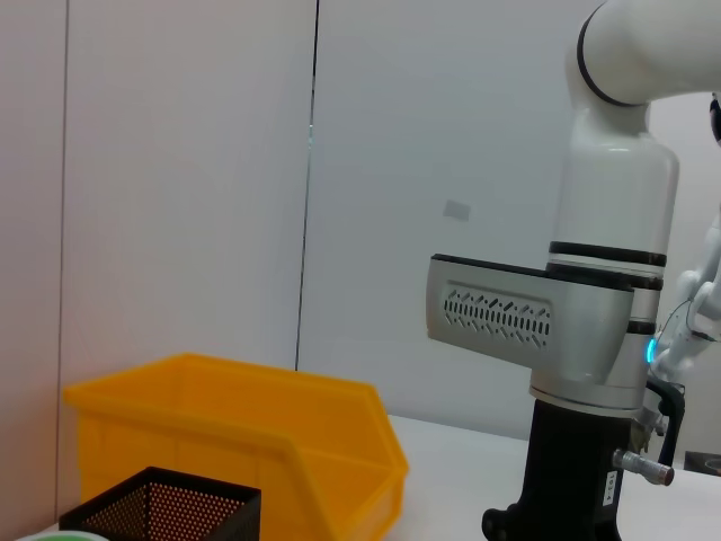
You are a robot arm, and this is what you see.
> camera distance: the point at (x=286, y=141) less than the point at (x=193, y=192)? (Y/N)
N
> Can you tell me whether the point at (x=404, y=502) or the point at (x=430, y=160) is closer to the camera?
The point at (x=404, y=502)
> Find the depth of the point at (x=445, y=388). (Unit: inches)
33.4 inches
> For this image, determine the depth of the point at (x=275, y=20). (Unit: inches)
30.8 inches
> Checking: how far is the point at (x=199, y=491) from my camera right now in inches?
14.8 inches
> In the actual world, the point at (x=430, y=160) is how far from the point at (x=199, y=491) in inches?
21.9 inches
